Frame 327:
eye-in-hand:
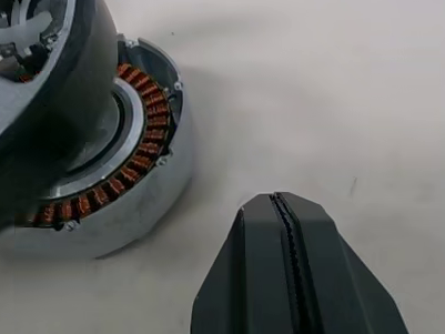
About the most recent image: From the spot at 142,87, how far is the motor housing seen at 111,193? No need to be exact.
5 centimeters
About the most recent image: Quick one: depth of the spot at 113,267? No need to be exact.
16 centimeters
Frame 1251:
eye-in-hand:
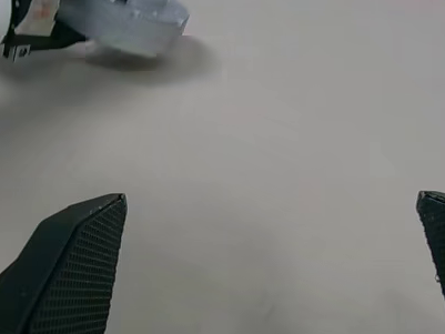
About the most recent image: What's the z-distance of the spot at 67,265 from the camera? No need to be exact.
7 centimeters
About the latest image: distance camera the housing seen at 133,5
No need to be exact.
28 centimeters
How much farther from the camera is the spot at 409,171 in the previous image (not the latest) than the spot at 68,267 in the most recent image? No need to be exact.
9 centimeters
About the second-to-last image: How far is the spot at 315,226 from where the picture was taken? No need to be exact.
8 centimeters
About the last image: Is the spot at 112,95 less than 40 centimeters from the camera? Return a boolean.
true
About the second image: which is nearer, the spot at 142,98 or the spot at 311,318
the spot at 311,318
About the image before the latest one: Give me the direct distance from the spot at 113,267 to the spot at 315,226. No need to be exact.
10 centimeters
